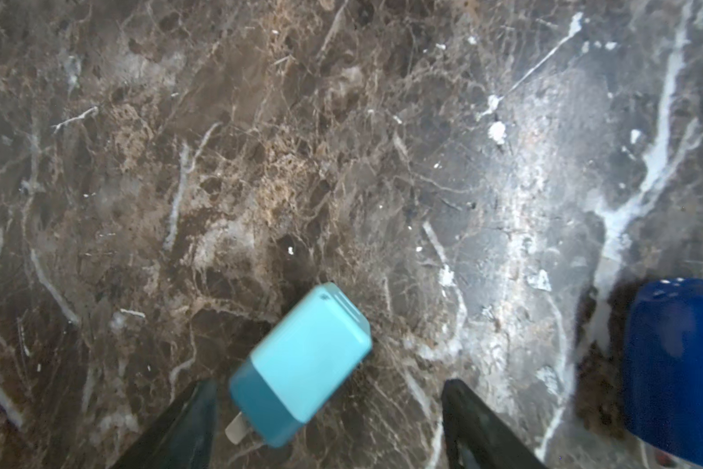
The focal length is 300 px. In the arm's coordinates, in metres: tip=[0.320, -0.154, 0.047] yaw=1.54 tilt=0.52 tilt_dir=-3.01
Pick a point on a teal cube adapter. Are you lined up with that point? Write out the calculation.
Teal cube adapter: pixel (300, 364)
Spot straight below the gripper: (328, 392)
Error right in the picture ≈ -0.008 m
Error up in the picture ≈ 0.008 m
Picture right, in the arm's axes = (cos(yaw), sin(yaw)) = (cos(1.54), sin(1.54)) = (0.031, 1.000)
Picture up, in the arm's axes = (-sin(yaw), cos(yaw)) = (-1.000, 0.031)
Move = error right × picture right + error up × picture up = -0.008 × (0.031, 1.000) + 0.008 × (-1.000, 0.031) = (-0.008, -0.008) m
New position = tip + move = (0.320, -0.154) + (-0.008, -0.008) = (0.312, -0.162) m
Length of the move = √((-0.008)² + (-0.008)²) = 0.011 m
Lined up (within 0.02 m)? 0.011 < 0.02, so yes
